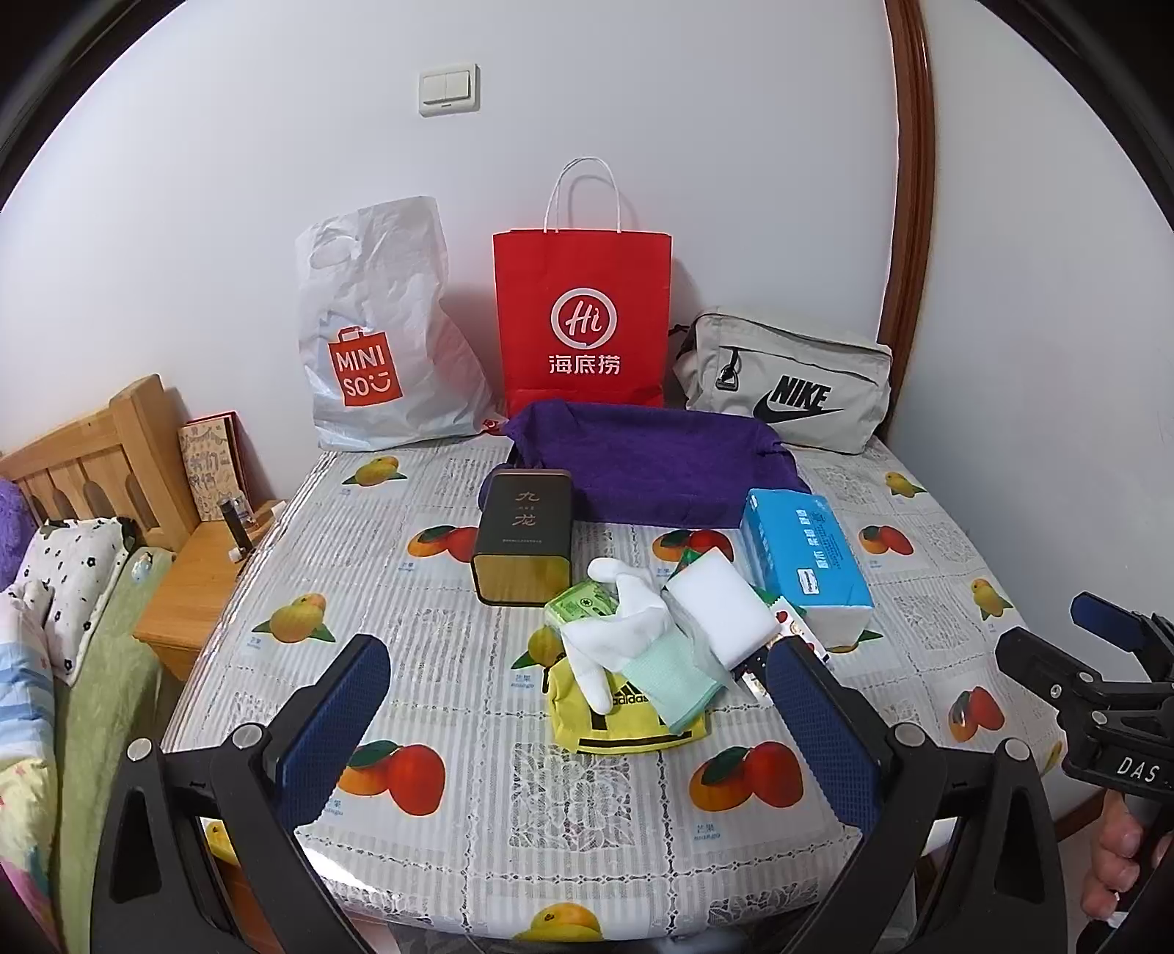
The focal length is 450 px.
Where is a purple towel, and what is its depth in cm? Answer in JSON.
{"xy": [642, 465], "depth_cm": 55.2}
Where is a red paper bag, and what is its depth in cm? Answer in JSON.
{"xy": [580, 296], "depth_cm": 53.3}
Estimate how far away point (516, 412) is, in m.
0.642
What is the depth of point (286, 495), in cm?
80.0
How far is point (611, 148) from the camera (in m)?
0.510
